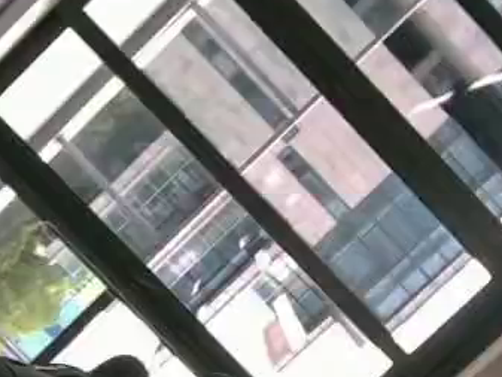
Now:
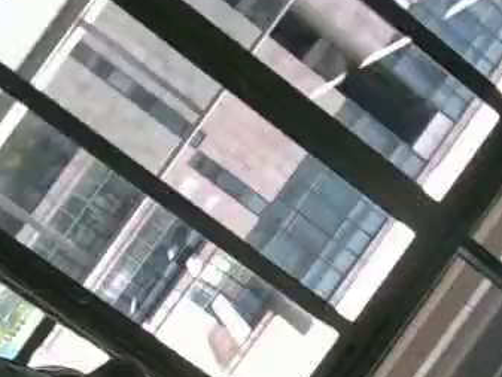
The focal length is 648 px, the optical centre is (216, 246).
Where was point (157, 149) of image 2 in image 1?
[247, 138]
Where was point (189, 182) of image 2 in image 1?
[273, 176]
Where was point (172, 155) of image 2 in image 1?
[261, 147]
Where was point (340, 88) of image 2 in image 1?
[444, 106]
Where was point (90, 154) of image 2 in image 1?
[175, 137]
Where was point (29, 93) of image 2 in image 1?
[128, 69]
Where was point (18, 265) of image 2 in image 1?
[87, 234]
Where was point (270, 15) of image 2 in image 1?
[386, 22]
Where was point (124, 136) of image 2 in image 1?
[218, 118]
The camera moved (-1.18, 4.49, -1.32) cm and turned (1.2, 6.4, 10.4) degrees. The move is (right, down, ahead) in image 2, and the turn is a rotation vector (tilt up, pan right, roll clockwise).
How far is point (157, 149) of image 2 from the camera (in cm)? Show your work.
In image 1: (247, 138)
Lens distortion: small
Without the rotation = (247, 138) rotated by (-1.2, -6.4, -10.4) degrees = (156, 154)
Parallax in y = 154 - 149 = 5 px, too small to triangulate
Depth by eye ~ 258.3 cm
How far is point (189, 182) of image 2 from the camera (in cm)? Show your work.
In image 1: (273, 176)
Lens distortion: small
Without the rotation = (273, 176) rotated by (-1.2, -6.4, -10.4) degrees = (189, 187)
Parallax in y = 187 - 182 = 5 px, too small to triangulate
Depth by eye ~ 260.0 cm
